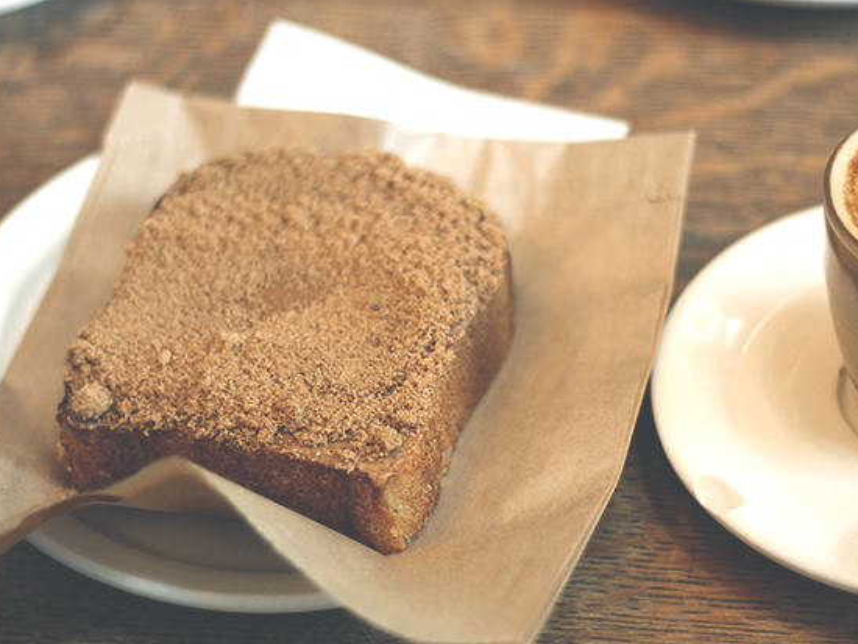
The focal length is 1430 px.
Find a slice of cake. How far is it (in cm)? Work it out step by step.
Pixel: (298, 337)
Opposite edges: (64, 399), (510, 281)
Size in pixels = √((510 − 64)² + (399 − 281)²) = 461 px
True size ≈ 11.5 cm
Depth = focal length × true size / size in pixels = 1430 × 11.5 / 461 = 35.7 cm
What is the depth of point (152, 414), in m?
0.342
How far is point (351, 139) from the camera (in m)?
0.421
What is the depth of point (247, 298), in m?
0.367
